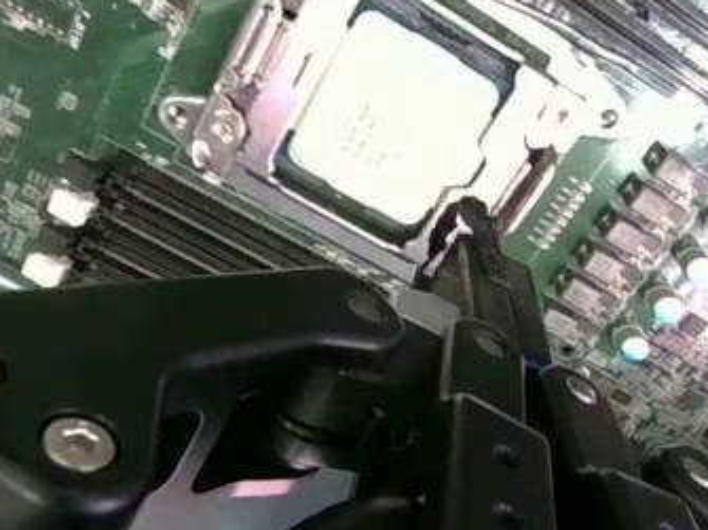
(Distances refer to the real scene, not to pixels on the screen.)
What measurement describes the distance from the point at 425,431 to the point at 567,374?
0.112 ft

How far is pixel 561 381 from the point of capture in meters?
0.12

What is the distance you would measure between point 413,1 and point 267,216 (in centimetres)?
6.9

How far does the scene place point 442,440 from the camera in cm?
9.4

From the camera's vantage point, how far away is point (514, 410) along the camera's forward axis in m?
0.11

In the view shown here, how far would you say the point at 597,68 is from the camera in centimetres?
20.9

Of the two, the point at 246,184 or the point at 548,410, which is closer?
the point at 548,410

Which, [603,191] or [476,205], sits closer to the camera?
[476,205]

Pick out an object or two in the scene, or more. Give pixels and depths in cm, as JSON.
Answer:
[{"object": "cpu", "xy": [387, 112], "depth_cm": 20.9}]

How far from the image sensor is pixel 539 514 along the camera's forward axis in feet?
0.28

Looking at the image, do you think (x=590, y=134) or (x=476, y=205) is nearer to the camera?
(x=476, y=205)

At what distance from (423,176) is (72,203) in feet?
0.29

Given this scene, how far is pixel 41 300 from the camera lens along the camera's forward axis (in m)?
0.09

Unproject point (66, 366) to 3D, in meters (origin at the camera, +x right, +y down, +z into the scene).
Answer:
(-0.027, 0.010, 0.082)

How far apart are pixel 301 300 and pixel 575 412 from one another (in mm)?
42

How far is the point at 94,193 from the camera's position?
21.9 cm

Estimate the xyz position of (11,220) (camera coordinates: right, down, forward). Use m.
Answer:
(-0.094, -0.012, 0.240)

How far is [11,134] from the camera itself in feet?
0.75
